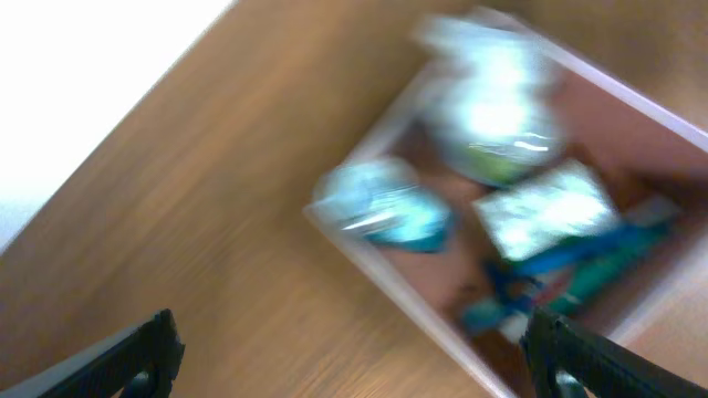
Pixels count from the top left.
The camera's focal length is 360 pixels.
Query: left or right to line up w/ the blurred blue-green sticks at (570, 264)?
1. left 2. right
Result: 2.
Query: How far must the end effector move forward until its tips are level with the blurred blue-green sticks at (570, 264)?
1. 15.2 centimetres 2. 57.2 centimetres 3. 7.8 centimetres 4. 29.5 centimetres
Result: 1.
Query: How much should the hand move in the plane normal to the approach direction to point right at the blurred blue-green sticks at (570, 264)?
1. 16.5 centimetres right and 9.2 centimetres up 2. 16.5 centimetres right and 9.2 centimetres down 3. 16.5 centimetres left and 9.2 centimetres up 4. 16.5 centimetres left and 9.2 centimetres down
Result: 2.
